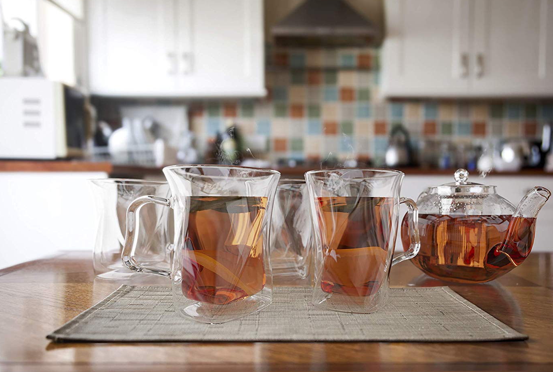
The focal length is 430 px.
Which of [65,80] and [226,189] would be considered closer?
[226,189]

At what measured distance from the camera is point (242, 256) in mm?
421

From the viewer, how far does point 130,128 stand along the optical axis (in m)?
2.71

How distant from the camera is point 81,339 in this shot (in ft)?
1.17

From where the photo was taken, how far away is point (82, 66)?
2541 mm

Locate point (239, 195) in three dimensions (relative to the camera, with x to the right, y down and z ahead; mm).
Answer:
(-35, 9, 417)

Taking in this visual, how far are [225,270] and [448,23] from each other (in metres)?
2.64

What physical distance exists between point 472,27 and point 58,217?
2482 mm

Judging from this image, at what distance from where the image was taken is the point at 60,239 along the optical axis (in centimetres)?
177

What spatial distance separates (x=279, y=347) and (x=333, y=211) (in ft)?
0.50

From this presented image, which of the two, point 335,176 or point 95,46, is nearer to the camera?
point 335,176

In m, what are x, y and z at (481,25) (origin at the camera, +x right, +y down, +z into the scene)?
(1.23, -0.96, 2.59)

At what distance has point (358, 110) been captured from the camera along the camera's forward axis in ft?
9.52

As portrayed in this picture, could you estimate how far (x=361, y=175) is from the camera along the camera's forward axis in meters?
0.44

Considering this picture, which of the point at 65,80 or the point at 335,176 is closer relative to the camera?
the point at 335,176

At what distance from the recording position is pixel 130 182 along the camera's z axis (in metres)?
0.59

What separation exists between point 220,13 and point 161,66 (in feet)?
1.53

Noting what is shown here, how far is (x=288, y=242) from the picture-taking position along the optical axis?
0.59m

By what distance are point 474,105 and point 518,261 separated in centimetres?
265

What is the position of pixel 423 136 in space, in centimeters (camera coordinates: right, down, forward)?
(99, -34, 291)

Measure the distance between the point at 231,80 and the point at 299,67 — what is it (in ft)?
1.89
